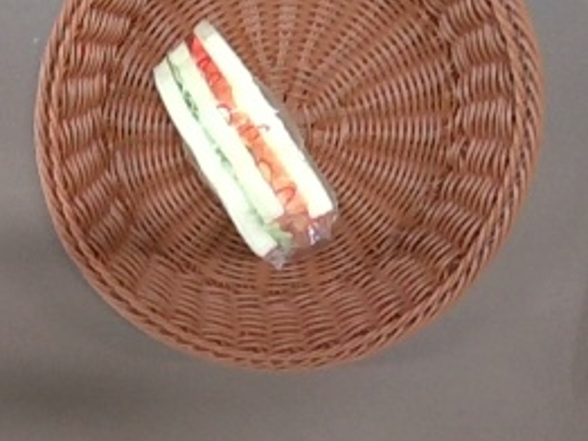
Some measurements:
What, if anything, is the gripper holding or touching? No gripper is visible in the photo, and nothing is seen being held.
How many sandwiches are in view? One sandwich
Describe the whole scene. A round, reddish-brown wicker basket sits on a plain grey surface, seen from above. Inside it lies a sandwich in clear wrapping, with pale bread and red and green fillings.
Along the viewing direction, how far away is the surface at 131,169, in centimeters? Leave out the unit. 56.4
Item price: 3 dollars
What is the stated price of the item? 3 dollars
